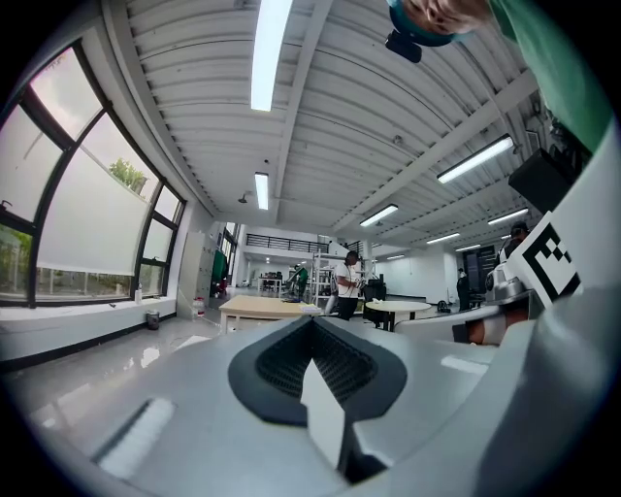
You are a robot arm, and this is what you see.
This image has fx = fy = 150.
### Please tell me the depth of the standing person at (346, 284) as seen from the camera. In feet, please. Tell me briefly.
Maybe 7.4 feet.

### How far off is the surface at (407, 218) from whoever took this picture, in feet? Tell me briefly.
That's 12.3 feet.

